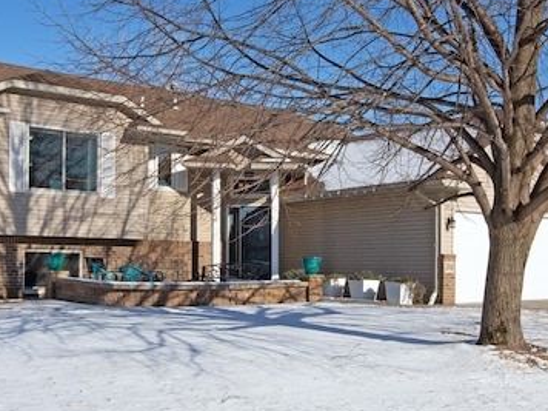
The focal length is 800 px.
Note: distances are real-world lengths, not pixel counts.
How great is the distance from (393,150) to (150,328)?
4476 mm

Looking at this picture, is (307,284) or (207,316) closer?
(207,316)

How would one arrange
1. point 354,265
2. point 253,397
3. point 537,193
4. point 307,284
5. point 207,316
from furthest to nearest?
point 354,265 → point 307,284 → point 207,316 → point 537,193 → point 253,397

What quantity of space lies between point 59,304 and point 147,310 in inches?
83.8

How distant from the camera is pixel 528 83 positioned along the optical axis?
10767 mm

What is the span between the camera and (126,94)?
1079 centimetres

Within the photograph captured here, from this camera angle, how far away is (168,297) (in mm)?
16004

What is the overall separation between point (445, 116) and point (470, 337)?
3.50m

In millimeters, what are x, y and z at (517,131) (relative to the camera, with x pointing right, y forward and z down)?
(3197, 10504, -969)

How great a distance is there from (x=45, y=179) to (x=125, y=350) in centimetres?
867

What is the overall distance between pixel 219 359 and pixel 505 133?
4.66 m

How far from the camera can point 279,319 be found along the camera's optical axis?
1372cm

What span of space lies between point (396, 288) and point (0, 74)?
1068 centimetres

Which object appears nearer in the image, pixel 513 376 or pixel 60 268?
pixel 513 376

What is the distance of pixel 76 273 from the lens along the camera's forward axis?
19008 millimetres

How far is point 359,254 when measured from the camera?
2078cm

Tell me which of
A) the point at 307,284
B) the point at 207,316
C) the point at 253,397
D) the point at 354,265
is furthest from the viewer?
the point at 354,265

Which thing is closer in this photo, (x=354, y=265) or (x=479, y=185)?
(x=479, y=185)

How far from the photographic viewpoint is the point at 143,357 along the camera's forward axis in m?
9.67

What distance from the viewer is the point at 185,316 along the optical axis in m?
13.9

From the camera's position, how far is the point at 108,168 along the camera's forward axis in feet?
60.3

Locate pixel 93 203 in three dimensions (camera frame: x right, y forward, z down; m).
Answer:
(-4.18, 18.46, -0.04)

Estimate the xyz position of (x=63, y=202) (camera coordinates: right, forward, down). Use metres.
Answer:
(-4.72, 17.94, -0.07)
